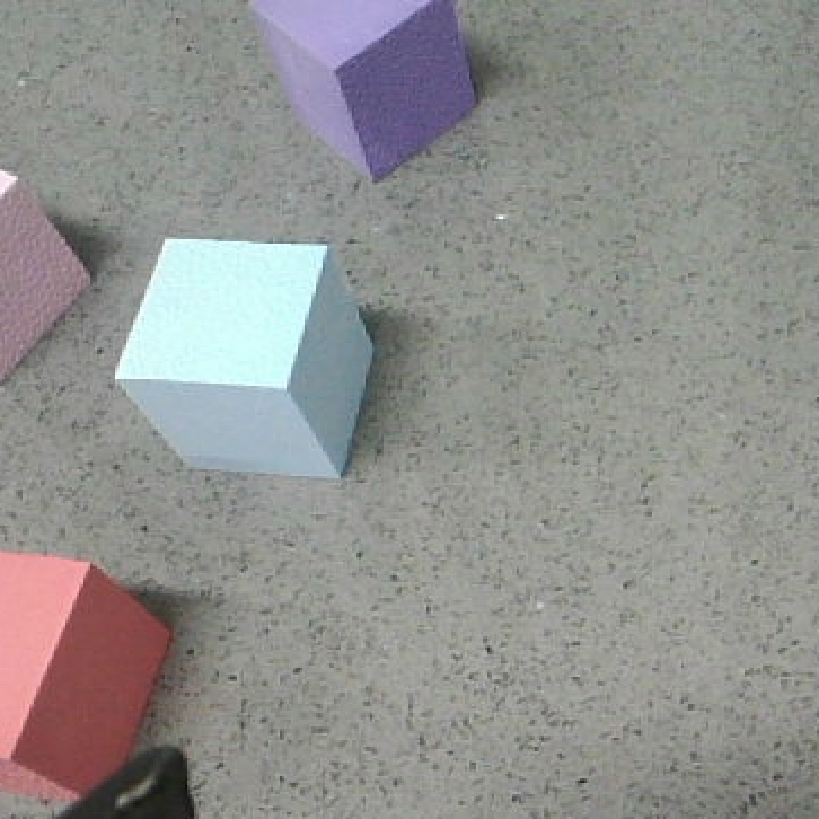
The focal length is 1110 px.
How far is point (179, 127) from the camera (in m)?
0.505
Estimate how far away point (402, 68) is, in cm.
44.8
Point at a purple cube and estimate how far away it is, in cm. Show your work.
Position in the image: (373, 68)
Opposite edges: (285, 89), (472, 89)
Apparent size = 472 - 285 = 187 px
Physical size: about 7.9 cm
Depth = focal length * physical size / apparent size = 1110 * 7.9 / 187 = 46.9 cm
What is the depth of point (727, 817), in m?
0.340
